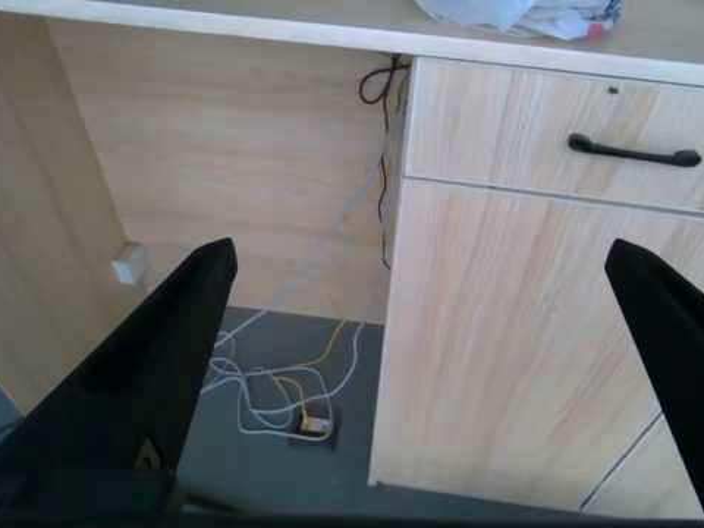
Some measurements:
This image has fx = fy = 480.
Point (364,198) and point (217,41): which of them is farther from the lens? point (364,198)
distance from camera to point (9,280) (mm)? 1024 mm
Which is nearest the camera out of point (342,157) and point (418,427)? point (418,427)
